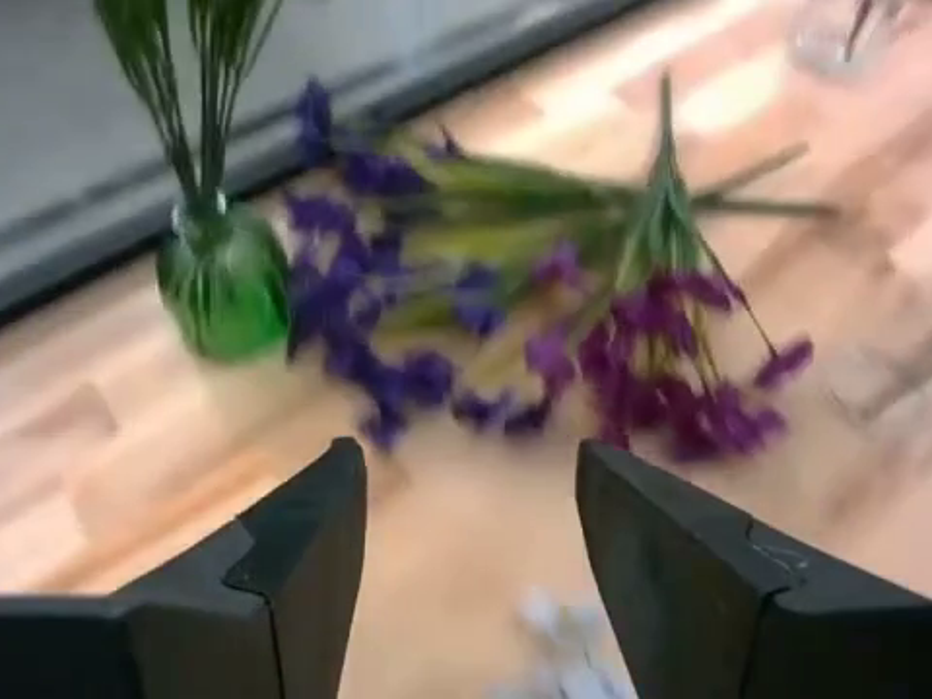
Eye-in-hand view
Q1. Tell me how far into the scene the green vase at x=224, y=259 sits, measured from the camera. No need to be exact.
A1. Close to 30 centimetres.

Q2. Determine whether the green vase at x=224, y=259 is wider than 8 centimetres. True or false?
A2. False

